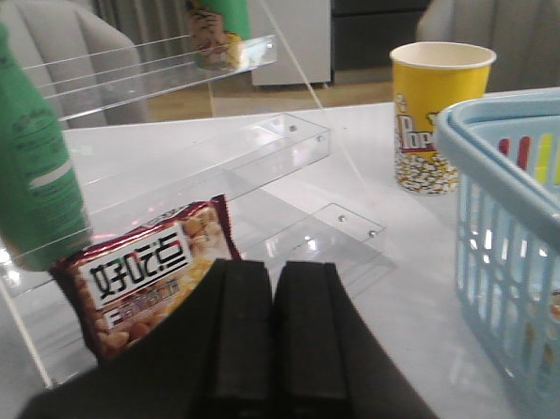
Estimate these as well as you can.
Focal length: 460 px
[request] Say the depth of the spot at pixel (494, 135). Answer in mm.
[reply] 393
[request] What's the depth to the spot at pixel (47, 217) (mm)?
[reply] 337
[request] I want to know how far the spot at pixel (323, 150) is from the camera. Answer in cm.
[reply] 51.5
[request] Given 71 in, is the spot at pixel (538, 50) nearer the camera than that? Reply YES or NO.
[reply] YES
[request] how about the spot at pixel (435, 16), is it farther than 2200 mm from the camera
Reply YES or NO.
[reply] NO
